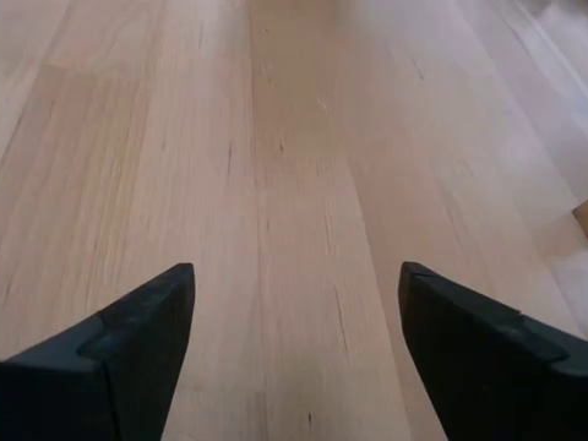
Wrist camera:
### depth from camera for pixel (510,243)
Approx. 0.200 m.

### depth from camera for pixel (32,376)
Approx. 0.042 m.

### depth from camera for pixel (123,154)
Approx. 0.151 m.

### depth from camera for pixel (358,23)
Approx. 0.278 m.

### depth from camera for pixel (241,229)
Approx. 0.151 m.

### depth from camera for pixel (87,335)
Approx. 0.065 m.

